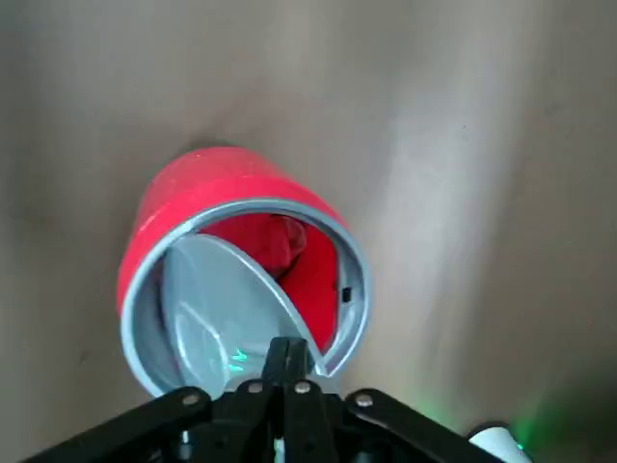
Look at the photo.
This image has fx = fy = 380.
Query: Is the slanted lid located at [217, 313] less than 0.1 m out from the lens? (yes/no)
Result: no
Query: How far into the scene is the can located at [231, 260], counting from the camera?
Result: about 0.191 m
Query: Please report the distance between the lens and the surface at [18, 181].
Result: about 0.359 m
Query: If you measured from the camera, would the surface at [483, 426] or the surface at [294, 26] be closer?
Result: the surface at [294, 26]
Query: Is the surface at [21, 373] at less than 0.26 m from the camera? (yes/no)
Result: no
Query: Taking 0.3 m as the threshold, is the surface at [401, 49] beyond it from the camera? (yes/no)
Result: yes
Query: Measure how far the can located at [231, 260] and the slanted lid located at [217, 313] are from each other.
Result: about 0.030 m
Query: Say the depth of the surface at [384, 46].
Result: about 0.429 m
